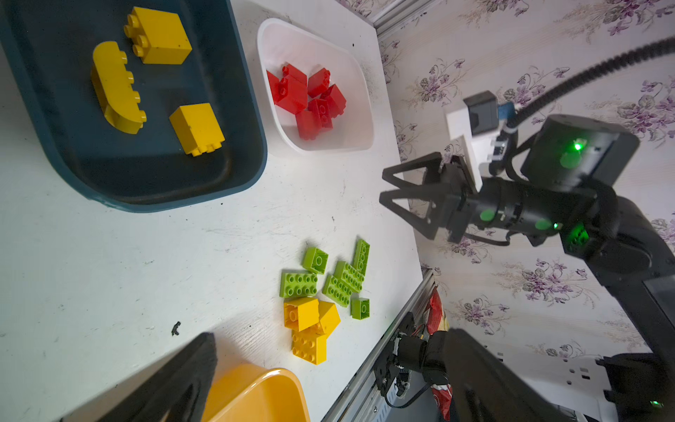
Where do I need to move, side to side and up and down, to be pointing at the dark teal-blue plastic tray at (153, 164)? Measure in meters.
=> 0.179 metres to the left; 0.018 metres up
In the approach direction, what's the distance between the fingertips and the dark teal-blue plastic tray at (153, 164)? Measure in meters.
=> 0.166 metres
